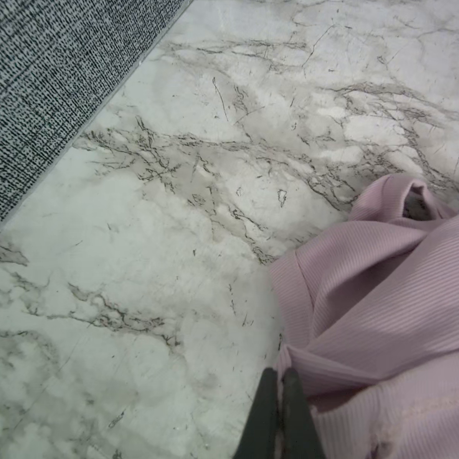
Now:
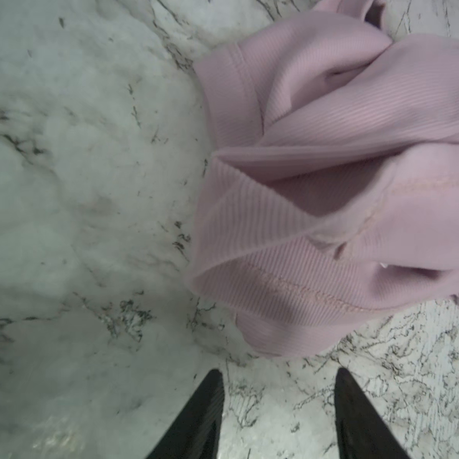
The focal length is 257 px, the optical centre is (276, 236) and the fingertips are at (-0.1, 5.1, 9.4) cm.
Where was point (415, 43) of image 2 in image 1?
[451, 230]
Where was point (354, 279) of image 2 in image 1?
out of view
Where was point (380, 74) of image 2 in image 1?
[410, 275]
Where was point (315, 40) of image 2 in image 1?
[347, 255]
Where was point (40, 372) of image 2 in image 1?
out of view
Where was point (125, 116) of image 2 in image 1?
[226, 308]
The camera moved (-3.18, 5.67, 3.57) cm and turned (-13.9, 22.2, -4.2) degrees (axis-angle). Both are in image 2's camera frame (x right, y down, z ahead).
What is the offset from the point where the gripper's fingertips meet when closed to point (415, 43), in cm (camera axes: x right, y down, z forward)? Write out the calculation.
In image 1: (451, 230)
Lens distortion: small, but non-square pixels can throw off triangulation
Depth by eye ≈ 13.0 cm
Right of the camera ≈ 7.0 cm
Down from the camera ≈ -9.1 cm
From the fingertips = (right, down, depth) - fingertips = (7.0, -9.1, 13.0) - (-0.1, 5.1, 9.4) = (7.1, -14.2, 3.6) cm
Would closing now pinch that exact spot? no
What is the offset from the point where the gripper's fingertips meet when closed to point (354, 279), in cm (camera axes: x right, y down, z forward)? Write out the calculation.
In image 1: out of view, so can't triangulate
Depth by eye ≈ 10.8 cm
Right of the camera = (x - centre x) * depth / focal length = (354 - 276) * 10.8 / 257 = 3.3 cm
Down from the camera = (y - centre y) * depth / focal length = (279 - 236) * 10.8 / 257 = 1.8 cm
From the fingertips = (right, down, depth) - fingertips = (3.3, 1.8, 10.8) - (-0.1, 5.1, 9.4) = (3.4, -3.3, 1.4) cm
Would closing now pinch that exact spot? no
